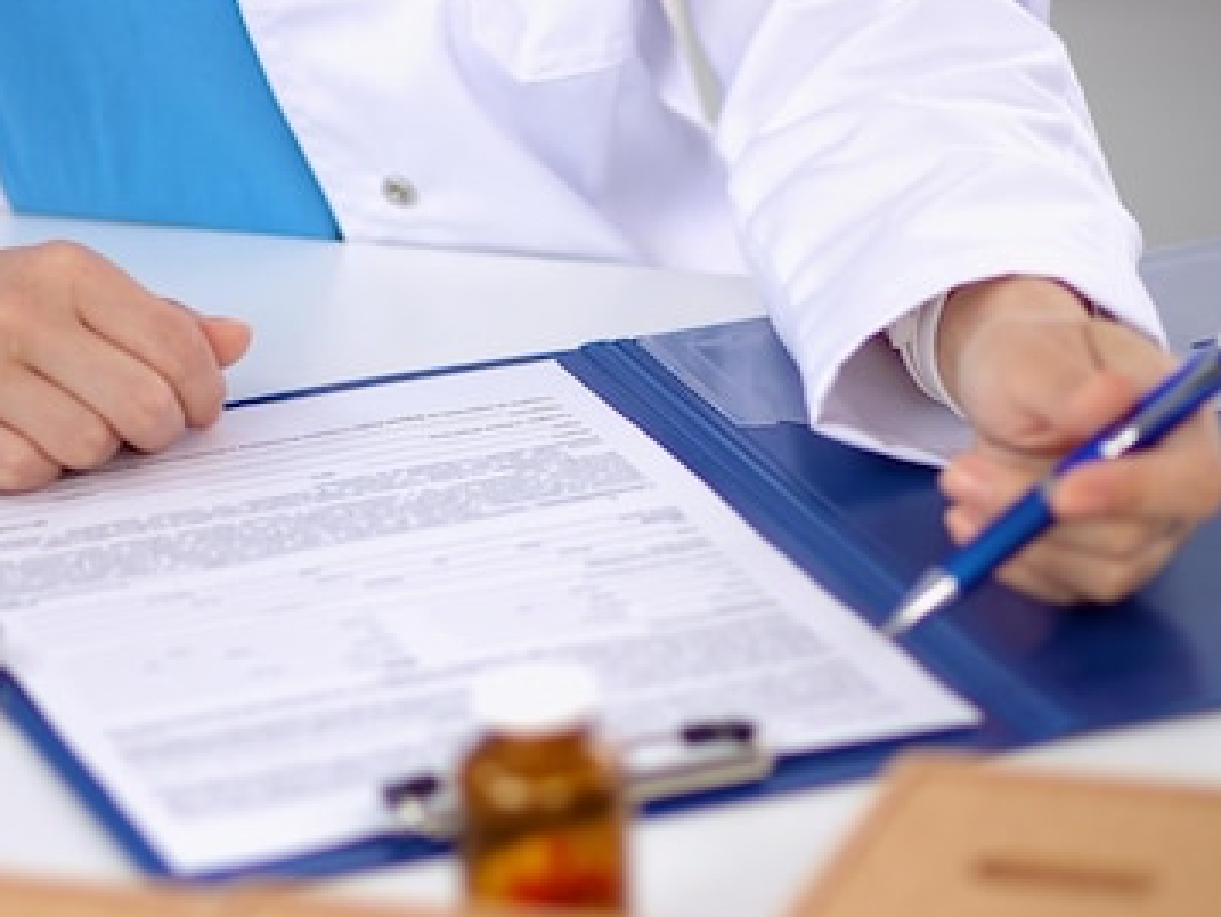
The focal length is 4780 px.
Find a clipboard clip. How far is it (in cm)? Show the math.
Position in the image: (641, 761)
Edges: (388, 812), (771, 751)
Span in the image = sqrt((771 - 388)**2 + (812 - 751)**2) = 388 px
Real span ~ 9.6 cm
Distance = focal length * real span / span in the image = 4780 * 9.6 / 388 = 118.3 cm
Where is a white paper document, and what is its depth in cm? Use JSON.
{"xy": [388, 607], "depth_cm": 128.4}
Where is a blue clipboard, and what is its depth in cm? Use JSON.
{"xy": [839, 552], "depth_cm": 132.5}
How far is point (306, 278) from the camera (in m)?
1.604
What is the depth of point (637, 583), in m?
1.300
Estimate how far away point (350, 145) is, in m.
1.665
